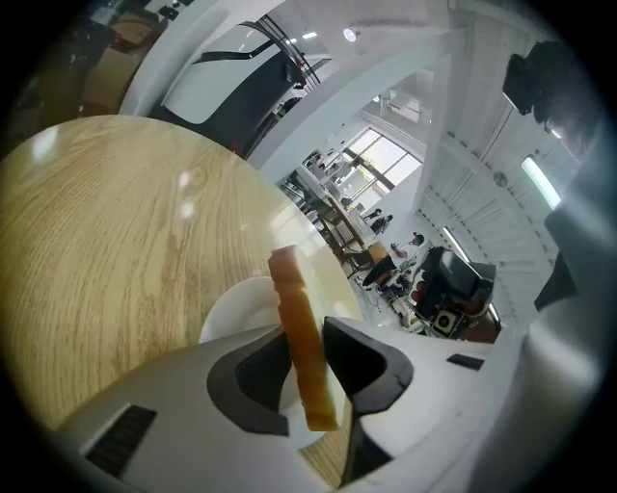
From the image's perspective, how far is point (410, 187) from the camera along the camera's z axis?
4.01 metres

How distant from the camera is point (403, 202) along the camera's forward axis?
4.17m

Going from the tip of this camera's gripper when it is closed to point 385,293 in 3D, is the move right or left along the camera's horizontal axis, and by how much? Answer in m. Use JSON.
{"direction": "right", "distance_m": 2.101}

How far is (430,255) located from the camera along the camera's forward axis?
142mm

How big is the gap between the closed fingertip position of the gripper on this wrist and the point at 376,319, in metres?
3.03

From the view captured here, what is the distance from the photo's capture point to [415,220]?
12.997 ft

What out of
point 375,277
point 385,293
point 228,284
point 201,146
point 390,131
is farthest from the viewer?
point 390,131

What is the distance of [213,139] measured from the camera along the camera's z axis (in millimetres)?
767

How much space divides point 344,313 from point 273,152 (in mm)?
856

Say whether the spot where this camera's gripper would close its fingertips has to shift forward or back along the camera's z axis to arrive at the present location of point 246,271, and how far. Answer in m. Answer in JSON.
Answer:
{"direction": "forward", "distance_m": 0.039}

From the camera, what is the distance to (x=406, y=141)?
3819 mm

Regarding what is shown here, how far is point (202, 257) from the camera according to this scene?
11.5cm

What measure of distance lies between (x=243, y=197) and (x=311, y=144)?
2.557ft

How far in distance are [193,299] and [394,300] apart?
4.39 metres

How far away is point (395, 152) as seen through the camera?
4158 mm

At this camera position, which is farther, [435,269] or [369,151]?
[369,151]

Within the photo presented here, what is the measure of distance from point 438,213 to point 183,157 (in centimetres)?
458.7

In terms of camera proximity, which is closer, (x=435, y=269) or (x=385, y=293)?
(x=435, y=269)

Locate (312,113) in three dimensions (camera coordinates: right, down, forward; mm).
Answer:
(30, -714, 618)

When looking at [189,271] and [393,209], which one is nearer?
[189,271]

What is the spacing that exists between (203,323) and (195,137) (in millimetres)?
354

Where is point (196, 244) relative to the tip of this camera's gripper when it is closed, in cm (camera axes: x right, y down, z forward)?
(-11.1, -5.6, 0.7)

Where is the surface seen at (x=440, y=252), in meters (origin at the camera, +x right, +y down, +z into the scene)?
(0.147, 0.007, 0.129)

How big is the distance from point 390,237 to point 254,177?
495.2 cm

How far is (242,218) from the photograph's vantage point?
7.84 inches

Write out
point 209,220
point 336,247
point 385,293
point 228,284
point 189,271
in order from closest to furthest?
point 189,271, point 228,284, point 209,220, point 336,247, point 385,293

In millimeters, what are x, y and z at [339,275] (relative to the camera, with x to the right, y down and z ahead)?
(80, 72, 352)
